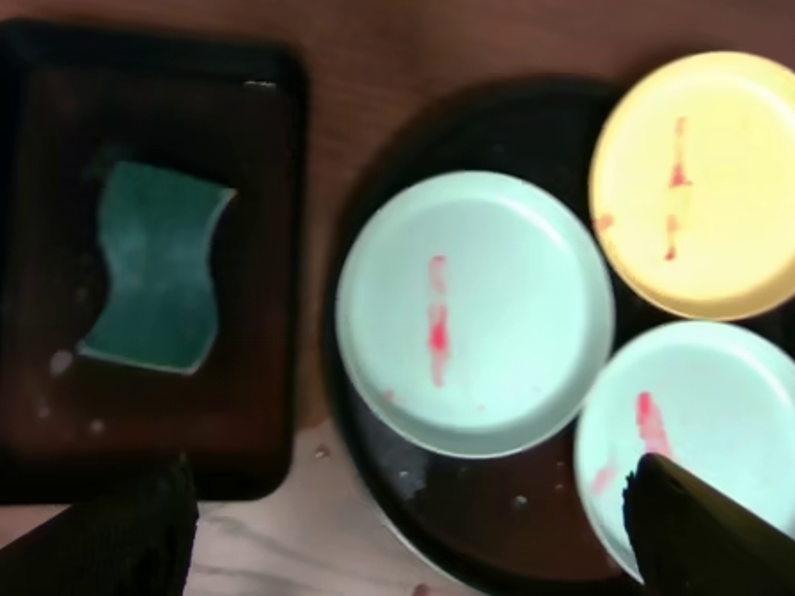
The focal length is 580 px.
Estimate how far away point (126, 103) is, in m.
0.36
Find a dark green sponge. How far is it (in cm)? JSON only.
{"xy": [157, 266], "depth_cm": 33.5}
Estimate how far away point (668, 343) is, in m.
0.41
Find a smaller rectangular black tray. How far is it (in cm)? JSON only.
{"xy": [20, 119], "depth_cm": 35.1}
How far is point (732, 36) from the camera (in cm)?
45.4
